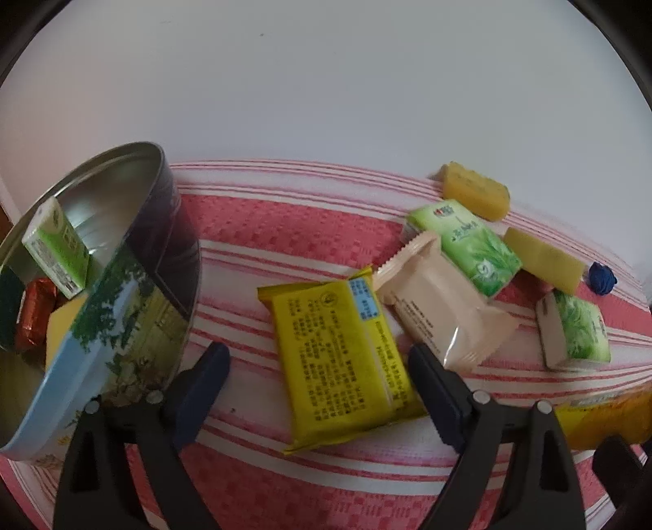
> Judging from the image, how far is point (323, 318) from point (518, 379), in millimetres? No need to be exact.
124
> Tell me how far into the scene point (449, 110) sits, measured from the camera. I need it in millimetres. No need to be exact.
169
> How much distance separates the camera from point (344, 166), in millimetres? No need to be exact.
231
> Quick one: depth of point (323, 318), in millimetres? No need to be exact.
103
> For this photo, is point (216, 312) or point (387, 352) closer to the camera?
point (387, 352)
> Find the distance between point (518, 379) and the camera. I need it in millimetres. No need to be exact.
102
